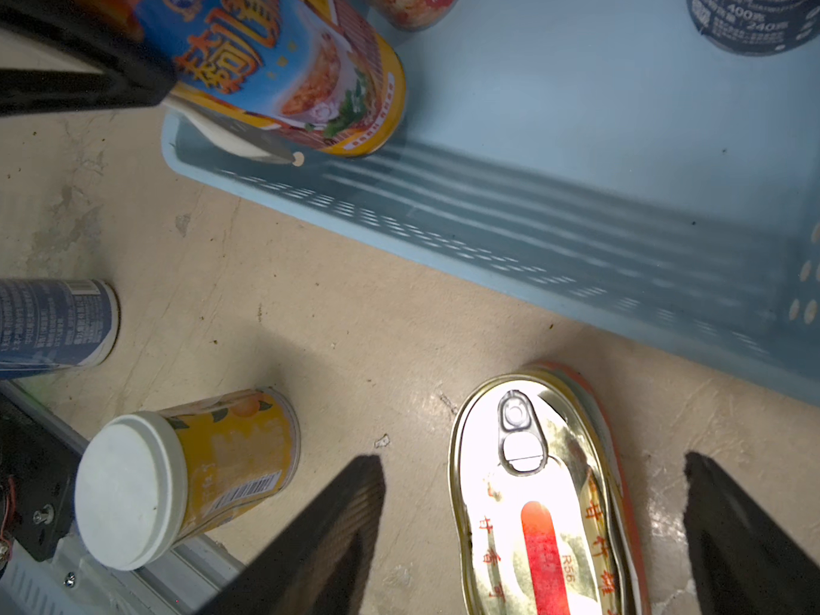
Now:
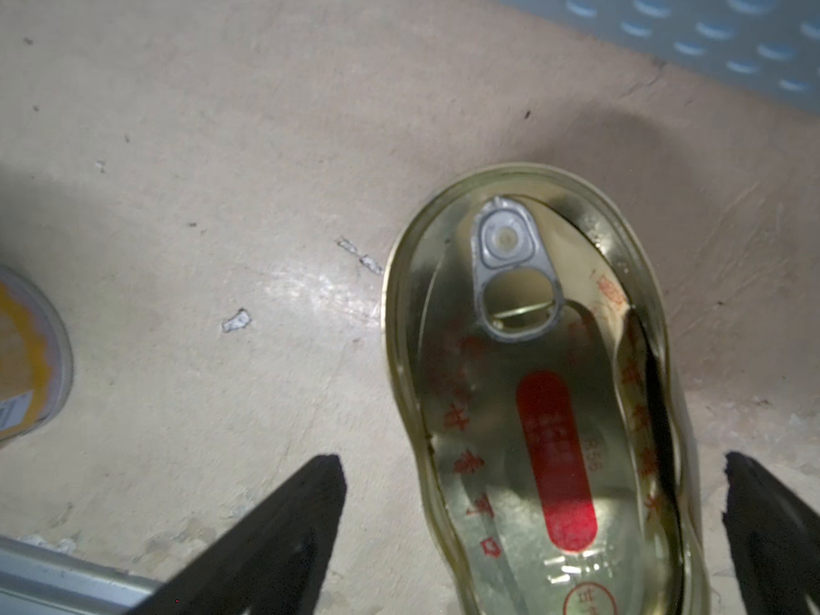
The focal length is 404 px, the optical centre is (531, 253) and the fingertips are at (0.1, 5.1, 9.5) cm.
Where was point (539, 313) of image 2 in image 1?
[534, 462]
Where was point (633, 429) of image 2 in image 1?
[594, 554]
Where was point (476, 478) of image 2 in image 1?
[495, 570]
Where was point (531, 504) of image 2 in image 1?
[528, 598]
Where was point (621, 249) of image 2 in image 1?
[584, 429]
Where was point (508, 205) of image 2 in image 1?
[518, 394]
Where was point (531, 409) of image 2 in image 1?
[530, 527]
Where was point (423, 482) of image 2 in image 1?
[464, 566]
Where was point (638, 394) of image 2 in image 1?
[598, 528]
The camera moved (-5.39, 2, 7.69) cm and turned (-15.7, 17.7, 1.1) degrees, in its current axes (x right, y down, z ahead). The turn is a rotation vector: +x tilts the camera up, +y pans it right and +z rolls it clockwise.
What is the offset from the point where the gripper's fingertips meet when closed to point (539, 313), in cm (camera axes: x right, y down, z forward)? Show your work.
Match in image 1: (534, 462)
Lens distortion: small
Without the rotation = (534, 462) rotated by (15.7, -17.7, -1.1) degrees = (413, 343)
Disparity in x = 413 - 539 = -126 px
Pixels from centre = 413 - 531 = -118 px
Depth = (focal length × move right - pixels from centre × move ahead) / disparity = (404 × (-5.39) - (-118) × 7.69) / (-126) = (-2177.56 - (-907.42)) / (-126) = -1270.14 / (-126) = 10.1 cm
Right of the camera = (x - centre x) × depth / focal length = (539 - 531) × 10.1 / 404 = 0.2 cm
Down from the camera = (y - centre y) × depth / focal length = (313 - 253) × 10.1 / 404 = 1.5 cm
From the fingertips = (right, down, depth) - fingertips = (0.2, 1.5, 10.1) - (0.1, 5.1, 9.5) = (0.1, -3.6, 0.6) cm
Between the fingers? no
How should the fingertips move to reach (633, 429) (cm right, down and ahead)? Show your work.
Match in image 1: (594, 554)
Lens distortion: small
Without the rotation = (594, 554) rotated by (15.7, -17.7, -1.1) degrees = (471, 407)
Disparity in x = 471 - 633 = -162 px
Pixels from centre = 471 - 531 = -60 px
Depth = (focal length × move right - pixels from centre × move ahead) / disparity = (404 × (-5.39) - (-60) × 7.69) / (-162) = (-2177.56 - (-461.4)) / (-162) = -1716.16 / (-162) = 10.6 cm
Right of the camera ≈ 2.7 cm
Down from the camera ≈ 4.3 cm
From the fingertips = (right, down, depth) - fingertips = (2.7, 4.3, 10.6) - (0.1, 5.1, 9.5) = (2.6, -0.8, 1.1) cm
Between the fingers? maybe
